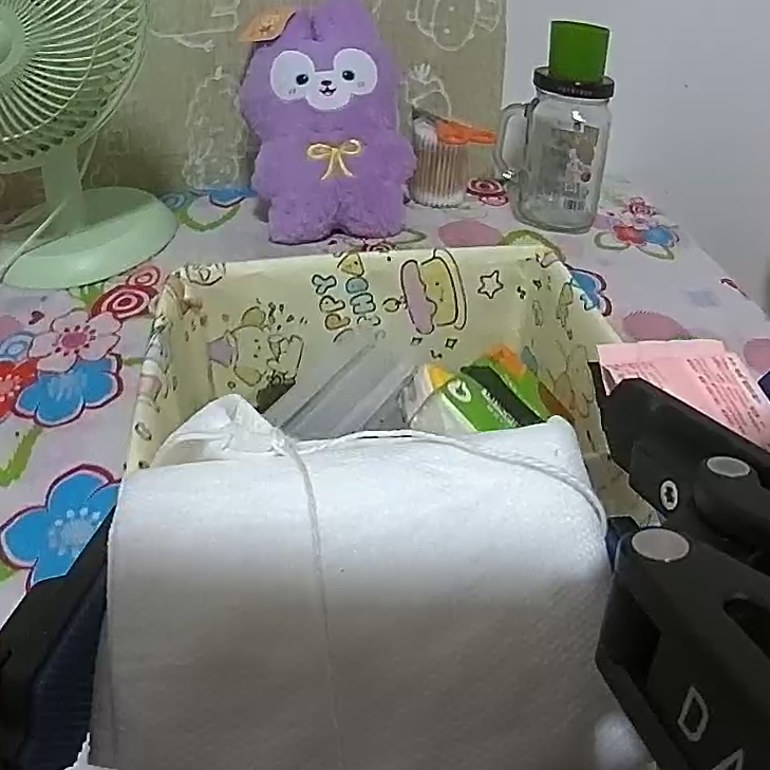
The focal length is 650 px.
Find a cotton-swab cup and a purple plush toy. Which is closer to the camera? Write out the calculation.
Cotton-swab cup: at (440, 167), depth ≈ 58.7 cm
Purple plush toy: at (324, 120), depth ≈ 51.0 cm
Comparison: 51.0 < 58.7
Answer: purple plush toy
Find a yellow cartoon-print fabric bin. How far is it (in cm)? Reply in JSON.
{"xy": [257, 320], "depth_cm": 31.9}
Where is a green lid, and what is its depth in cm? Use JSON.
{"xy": [578, 52], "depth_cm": 48.6}
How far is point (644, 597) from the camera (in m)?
0.065
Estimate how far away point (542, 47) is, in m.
0.603
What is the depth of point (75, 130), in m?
0.418
